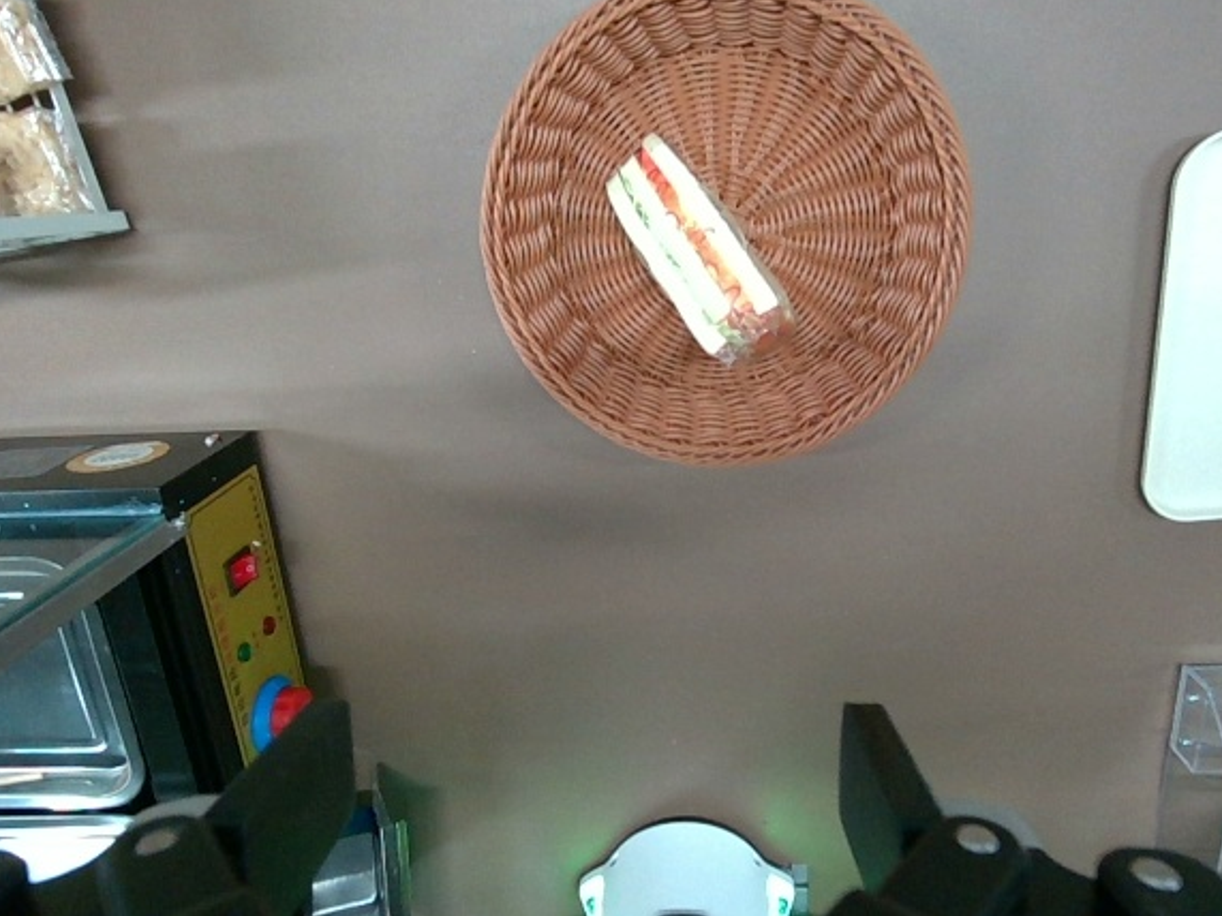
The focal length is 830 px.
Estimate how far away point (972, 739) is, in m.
0.674
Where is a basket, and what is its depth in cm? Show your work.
Pixel: (775, 80)
Edge pixels: (484, 212), (968, 212)
Size in pixels = 968 - 484 = 484 px
Actual size ≈ 28.7 cm
Depth = focal length · actual size / size in pixels = 830 · 28.7 / 484 = 49.2 cm
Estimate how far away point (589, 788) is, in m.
0.708
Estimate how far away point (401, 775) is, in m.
0.712
